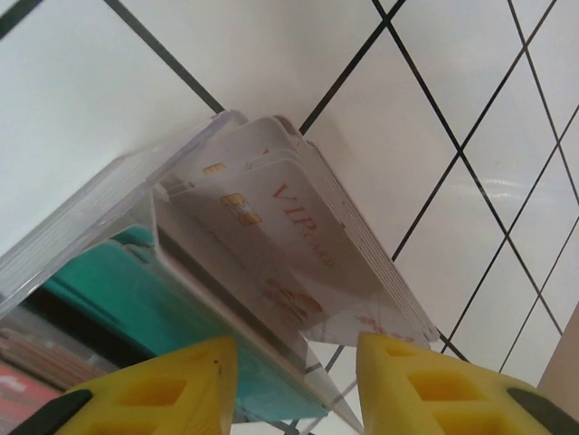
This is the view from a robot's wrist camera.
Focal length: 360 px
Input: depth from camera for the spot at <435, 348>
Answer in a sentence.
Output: The spot at <435, 348> sits 10.2 in from the camera.
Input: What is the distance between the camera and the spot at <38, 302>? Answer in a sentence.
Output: The depth of the spot at <38, 302> is 3.2 in.
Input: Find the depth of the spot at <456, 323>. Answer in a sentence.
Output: The distance from the camera to the spot at <456, 323> is 10.6 in.
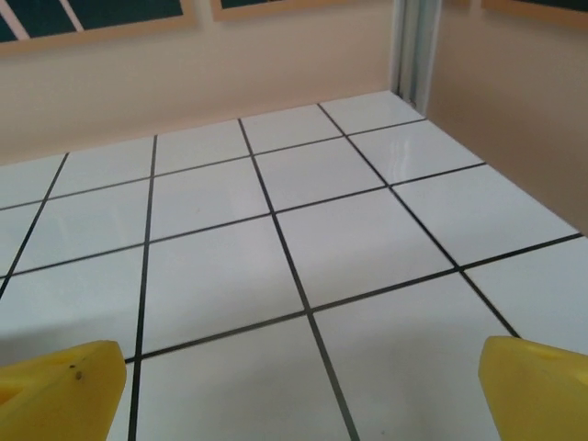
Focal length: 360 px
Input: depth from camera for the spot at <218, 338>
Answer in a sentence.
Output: The spot at <218, 338> sits 8.2 in from the camera.
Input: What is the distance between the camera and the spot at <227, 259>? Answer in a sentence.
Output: The depth of the spot at <227, 259> is 10.1 in.
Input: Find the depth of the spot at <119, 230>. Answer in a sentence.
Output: The distance from the camera to the spot at <119, 230> is 11.5 in.
